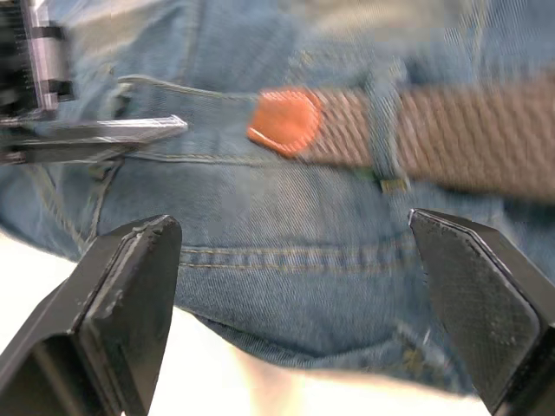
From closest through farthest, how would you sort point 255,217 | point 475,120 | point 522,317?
point 522,317
point 475,120
point 255,217

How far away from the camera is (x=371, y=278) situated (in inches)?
5.06

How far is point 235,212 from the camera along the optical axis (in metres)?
0.158

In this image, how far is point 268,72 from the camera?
17.7cm

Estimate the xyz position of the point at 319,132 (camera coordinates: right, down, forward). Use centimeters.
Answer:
(1.8, -3.1, 14.6)

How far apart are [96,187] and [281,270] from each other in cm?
12.8

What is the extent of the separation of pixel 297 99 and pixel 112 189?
11.7cm

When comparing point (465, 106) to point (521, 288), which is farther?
point (465, 106)

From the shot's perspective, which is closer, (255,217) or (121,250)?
(121,250)

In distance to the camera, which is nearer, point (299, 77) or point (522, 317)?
point (522, 317)

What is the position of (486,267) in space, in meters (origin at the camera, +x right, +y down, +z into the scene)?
(0.042, 0.013, 0.068)

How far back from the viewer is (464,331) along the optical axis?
0.077 metres

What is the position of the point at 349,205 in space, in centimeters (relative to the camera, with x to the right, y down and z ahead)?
(2.9, 0.0, 13.7)

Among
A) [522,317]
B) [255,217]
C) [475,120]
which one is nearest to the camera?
[522,317]

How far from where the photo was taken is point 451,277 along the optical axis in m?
0.082

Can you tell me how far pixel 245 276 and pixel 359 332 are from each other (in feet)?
0.172

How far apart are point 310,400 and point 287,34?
182 mm

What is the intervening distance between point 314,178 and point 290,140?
0.020m

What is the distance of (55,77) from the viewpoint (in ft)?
0.468

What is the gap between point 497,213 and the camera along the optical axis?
11.1 cm

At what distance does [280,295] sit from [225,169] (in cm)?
6.6

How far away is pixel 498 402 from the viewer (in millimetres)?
65

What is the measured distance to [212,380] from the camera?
0.604 ft
